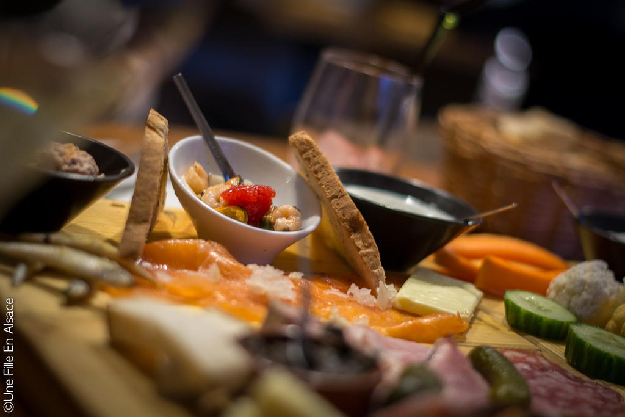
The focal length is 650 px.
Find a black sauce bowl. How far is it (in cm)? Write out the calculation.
Location: (405, 226)
Edge pixels: (336, 173), (453, 238)
Apparent size = √((453 - 336)² + (238 - 173)²) = 134 px
Physical size ≈ 8.5 cm
Distance from the camera = focal length · physical size / apparent size = 650 · 8.5 / 134 = 41.2 cm
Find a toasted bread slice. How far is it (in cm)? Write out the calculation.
Location: (339, 212)
Edge pixels: (296, 133), (379, 287)
Apparent size = √((379 - 296)² + (287 - 133)²) = 175 px
Physical size ≈ 10.3 cm
Distance from the camera = focal length · physical size / apparent size = 650 · 10.3 / 175 = 38.3 cm
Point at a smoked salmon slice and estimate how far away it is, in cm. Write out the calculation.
Location: (252, 298)
Edge pixels: (141, 264), (462, 331)
Apparent size = √((462 - 141)² + (331 - 264)²) = 328 px
Physical size ≈ 17.4 cm
Distance from the camera = focal length · physical size / apparent size = 650 · 17.4 / 328 = 34.5 cm
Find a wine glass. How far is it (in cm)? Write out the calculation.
Location: (360, 110)
Edge pixels: (312, 72), (405, 145)
Apparent size = √((405 - 312)² + (145 - 72)²) = 118 px
Physical size ≈ 9.8 cm
Distance from the camera = focal length · physical size / apparent size = 650 · 9.8 / 118 = 54.0 cm
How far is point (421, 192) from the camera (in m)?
0.464
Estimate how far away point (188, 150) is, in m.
0.387
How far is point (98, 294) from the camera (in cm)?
30.8
